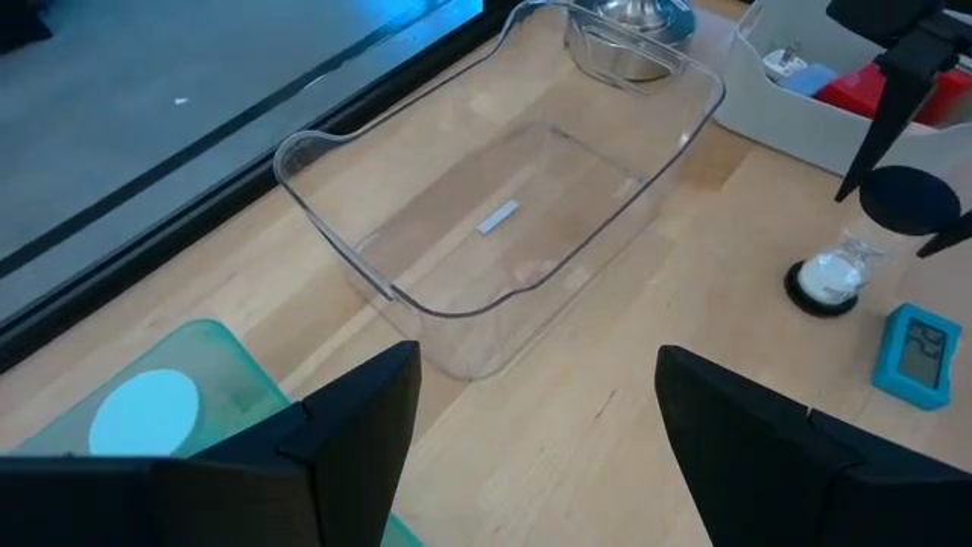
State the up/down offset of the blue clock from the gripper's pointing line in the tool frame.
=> Down by 10.2 centimetres.
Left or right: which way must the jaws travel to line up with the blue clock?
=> Right.
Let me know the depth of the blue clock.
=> 30.4 centimetres.
